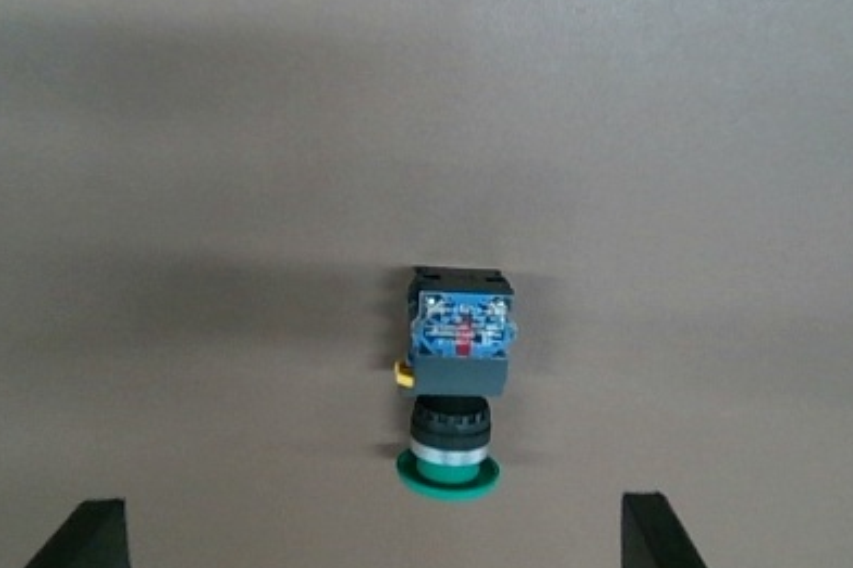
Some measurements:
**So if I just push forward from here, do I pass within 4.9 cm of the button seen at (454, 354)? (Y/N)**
Y

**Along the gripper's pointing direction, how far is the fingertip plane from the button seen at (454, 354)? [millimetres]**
121

